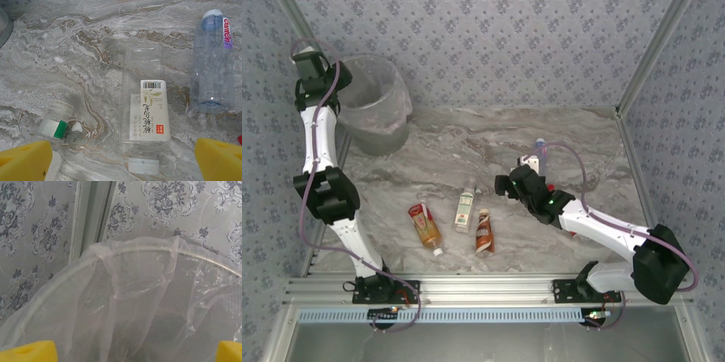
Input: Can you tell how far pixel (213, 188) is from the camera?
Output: I'd say 223 millimeters.
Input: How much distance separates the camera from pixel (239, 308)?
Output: Pixel (239, 308) sits about 223 millimeters away.
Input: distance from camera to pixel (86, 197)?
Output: Estimated at 269 millimeters.
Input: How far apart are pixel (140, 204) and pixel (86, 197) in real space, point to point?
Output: It's about 67 millimeters.
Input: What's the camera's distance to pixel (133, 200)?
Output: I'd say 279 millimeters.
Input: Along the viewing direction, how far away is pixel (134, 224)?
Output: It's roughly 302 millimeters from the lens.
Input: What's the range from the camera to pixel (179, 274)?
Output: I'd say 221 millimeters.
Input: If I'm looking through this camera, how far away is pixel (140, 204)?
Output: Estimated at 279 millimeters.
